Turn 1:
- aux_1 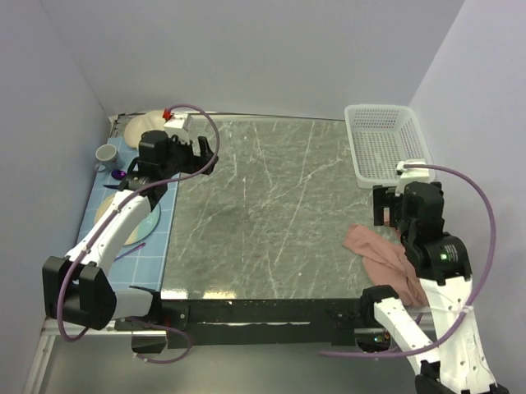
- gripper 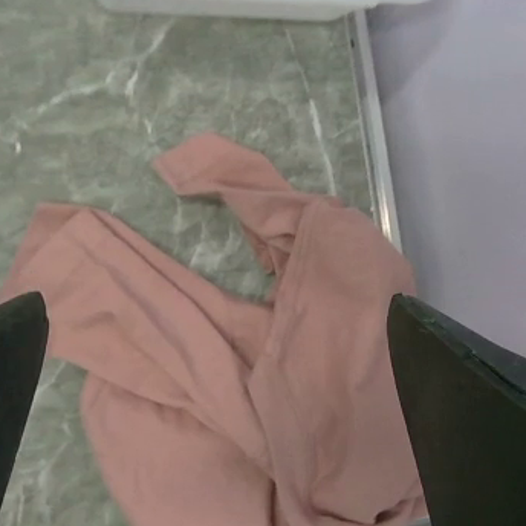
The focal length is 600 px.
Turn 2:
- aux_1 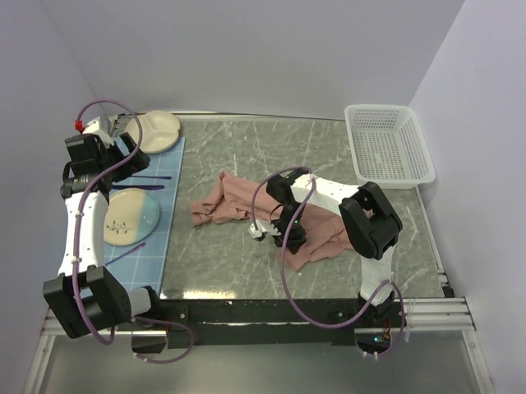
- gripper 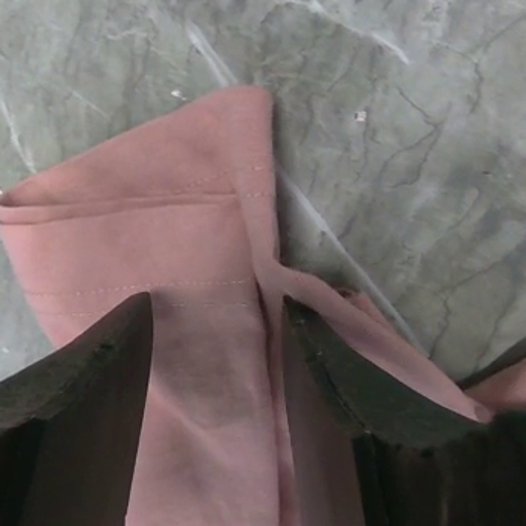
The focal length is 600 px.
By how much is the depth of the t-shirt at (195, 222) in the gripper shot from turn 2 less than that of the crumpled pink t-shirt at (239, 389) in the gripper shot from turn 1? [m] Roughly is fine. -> 0.23 metres.
